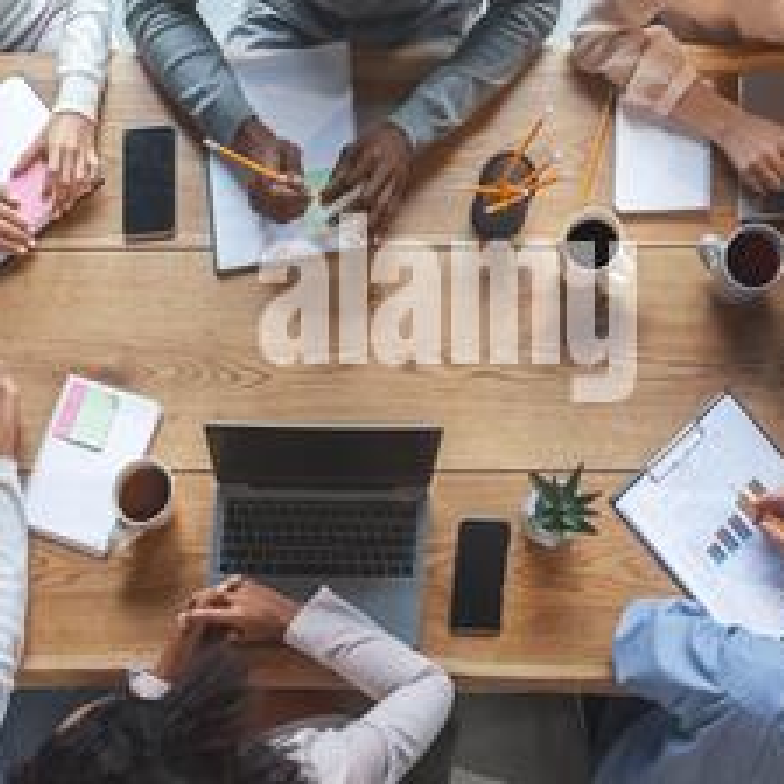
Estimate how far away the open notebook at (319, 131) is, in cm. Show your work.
Opposite edges: (259, 48), (258, 267)
Real size: about 26.0 cm
Apparent size = sqrt((259 - 258)^2 + (267 - 48)^2) = 219 px
Focal length: about 1430 px
Distance from the camera = focal length * real size / apparent size = 1430 * 26.0 / 219 = 169.8 cm
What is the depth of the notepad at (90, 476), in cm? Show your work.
Opposite edges: (117, 386), (60, 542)
Real size: about 18.5 cm
Apparent size = sqrt((117 - 60)^2 + (542 - 386)^2) = 166 px
Distance from the camera = focal length * real size / apparent size = 1430 * 18.5 / 166 = 159.4 cm
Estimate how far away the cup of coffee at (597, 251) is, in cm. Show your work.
Opposite edges: (600, 206), (601, 285)
Real size: about 9.0 cm
Apparent size = sqrt((601 - 600)^2 + (285 - 206)^2) = 79 px
Distance from the camera = focal length * real size / apparent size = 1430 * 9.0 / 79 = 162.9 cm
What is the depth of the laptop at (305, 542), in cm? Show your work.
Opposite edges: (212, 533), (427, 533)
Real size: about 23.5 cm
Apparent size = 427 - 212 = 215 px
Distance from the camera = focal length * real size / apparent size = 1430 * 23.5 / 215 = 156.3 cm
